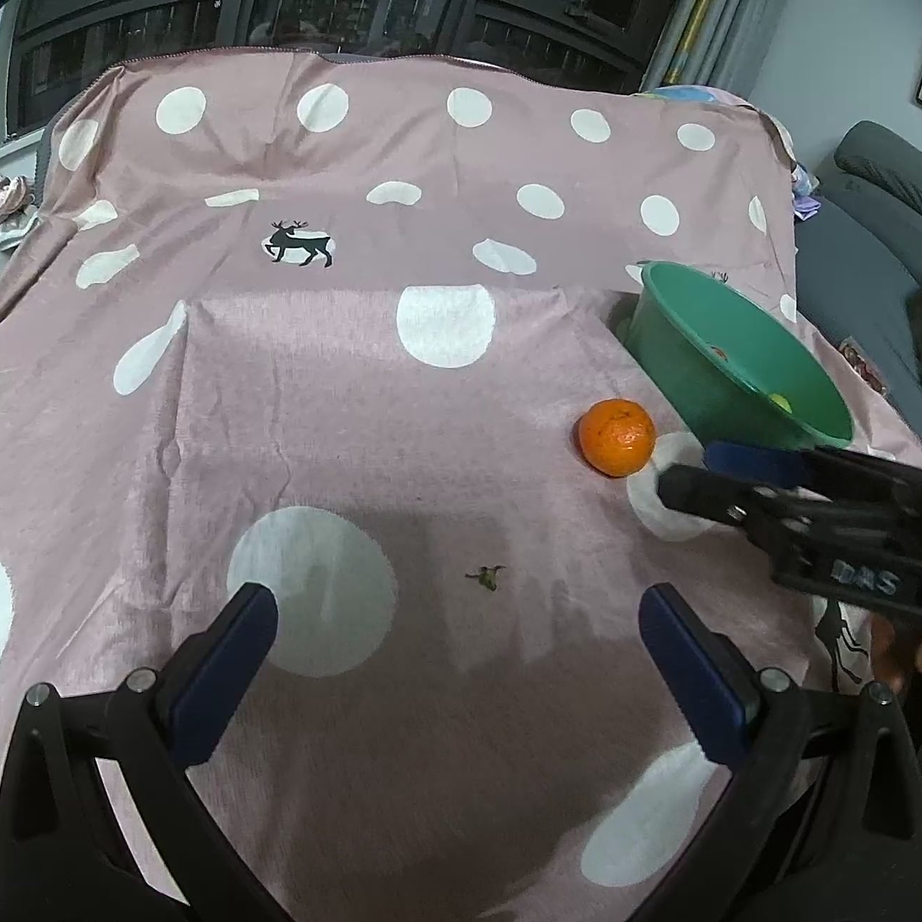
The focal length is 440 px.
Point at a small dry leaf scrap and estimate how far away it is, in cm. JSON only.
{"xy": [486, 576], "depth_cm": 18.3}
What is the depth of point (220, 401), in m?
0.194
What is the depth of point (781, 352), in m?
0.321
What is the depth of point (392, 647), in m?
0.154
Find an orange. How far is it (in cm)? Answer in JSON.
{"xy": [617, 435], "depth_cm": 21.9}
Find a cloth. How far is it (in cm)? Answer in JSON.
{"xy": [319, 396], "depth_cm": 22.4}
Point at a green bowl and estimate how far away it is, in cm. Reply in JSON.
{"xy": [696, 354], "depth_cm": 22.1}
